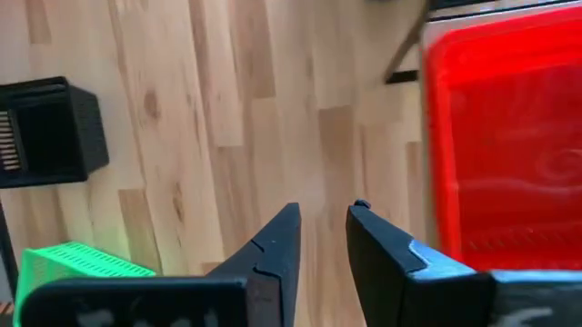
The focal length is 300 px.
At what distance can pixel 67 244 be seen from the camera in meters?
0.385

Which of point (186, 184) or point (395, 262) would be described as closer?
point (395, 262)

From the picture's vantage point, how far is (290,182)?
13.47 inches

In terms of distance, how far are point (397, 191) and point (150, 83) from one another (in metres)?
0.313

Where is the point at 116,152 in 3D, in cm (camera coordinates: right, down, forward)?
(-22.4, -1.6, 36.7)

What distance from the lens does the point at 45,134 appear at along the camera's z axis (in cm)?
37.6

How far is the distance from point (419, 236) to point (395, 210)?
0.135 feet

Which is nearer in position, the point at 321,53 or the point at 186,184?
the point at 321,53

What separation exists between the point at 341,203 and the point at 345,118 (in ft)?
0.314

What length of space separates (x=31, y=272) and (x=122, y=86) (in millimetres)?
248

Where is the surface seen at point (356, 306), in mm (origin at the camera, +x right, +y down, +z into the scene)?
(74, 172, 355)

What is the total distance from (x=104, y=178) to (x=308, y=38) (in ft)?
1.012

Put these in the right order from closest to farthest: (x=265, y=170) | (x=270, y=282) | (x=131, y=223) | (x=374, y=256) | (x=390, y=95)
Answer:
1. (x=270, y=282)
2. (x=374, y=256)
3. (x=390, y=95)
4. (x=265, y=170)
5. (x=131, y=223)

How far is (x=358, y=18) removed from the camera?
304mm

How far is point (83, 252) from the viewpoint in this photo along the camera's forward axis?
1.240 feet

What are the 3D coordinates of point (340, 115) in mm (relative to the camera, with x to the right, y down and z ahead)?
(50, -54, 323)

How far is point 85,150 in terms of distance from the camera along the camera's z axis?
0.319 meters

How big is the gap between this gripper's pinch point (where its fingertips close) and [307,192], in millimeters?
232

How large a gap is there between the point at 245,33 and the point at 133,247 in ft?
1.006

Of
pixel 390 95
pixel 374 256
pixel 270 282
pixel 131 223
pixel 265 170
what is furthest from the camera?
pixel 131 223

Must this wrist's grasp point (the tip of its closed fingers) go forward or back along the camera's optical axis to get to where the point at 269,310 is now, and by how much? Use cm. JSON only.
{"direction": "back", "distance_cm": 6.3}

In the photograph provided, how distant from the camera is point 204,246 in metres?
0.371

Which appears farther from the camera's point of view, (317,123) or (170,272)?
(170,272)

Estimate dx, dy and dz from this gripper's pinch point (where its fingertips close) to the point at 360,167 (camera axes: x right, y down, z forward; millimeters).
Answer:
(62, -15, 219)

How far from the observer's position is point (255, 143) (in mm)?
341

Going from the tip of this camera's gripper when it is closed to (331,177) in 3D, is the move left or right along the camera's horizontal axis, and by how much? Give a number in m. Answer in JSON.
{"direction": "right", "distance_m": 0.031}

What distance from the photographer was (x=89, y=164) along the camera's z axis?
1.062 ft
